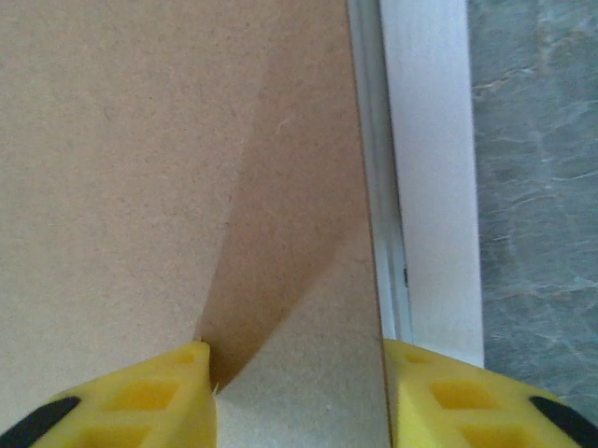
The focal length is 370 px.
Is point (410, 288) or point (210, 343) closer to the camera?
point (210, 343)

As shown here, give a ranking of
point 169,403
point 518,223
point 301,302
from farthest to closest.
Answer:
point 518,223 > point 301,302 > point 169,403

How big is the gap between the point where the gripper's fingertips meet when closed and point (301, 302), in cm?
1.7

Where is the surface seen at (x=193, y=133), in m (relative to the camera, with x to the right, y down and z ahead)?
(-0.026, -0.021, 0.088)

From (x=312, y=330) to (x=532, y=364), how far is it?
0.265 feet

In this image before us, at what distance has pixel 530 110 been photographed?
100 millimetres

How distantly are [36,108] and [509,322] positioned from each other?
0.155 metres

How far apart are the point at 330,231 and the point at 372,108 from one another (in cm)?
5.1

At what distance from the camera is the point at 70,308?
0.110 metres

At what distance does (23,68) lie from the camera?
0.098 metres

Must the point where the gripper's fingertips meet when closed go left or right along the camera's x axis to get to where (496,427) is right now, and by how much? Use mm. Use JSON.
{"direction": "right", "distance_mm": 31}

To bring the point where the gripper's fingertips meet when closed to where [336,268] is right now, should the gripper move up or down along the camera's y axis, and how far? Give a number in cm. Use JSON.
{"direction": "up", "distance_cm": 2.4}

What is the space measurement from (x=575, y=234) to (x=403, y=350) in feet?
0.213

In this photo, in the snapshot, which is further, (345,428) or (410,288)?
(410,288)

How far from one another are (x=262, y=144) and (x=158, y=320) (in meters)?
0.057

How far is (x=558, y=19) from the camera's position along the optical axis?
0.093 m

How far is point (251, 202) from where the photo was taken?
0.086 metres

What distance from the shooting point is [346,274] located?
83 millimetres

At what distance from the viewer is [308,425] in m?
0.094

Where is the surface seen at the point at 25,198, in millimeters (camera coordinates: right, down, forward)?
(-82, -7, 108)

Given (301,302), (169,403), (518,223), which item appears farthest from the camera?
(518,223)

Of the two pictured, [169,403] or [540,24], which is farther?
[540,24]

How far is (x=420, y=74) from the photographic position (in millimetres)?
106

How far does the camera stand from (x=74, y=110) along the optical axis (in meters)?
0.097

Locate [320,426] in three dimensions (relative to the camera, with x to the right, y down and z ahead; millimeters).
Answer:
(4, 53, 94)

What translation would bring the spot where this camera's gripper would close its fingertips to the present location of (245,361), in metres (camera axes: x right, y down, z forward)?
(-0.015, 0.001, 0.001)

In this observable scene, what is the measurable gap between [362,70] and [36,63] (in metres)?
0.091
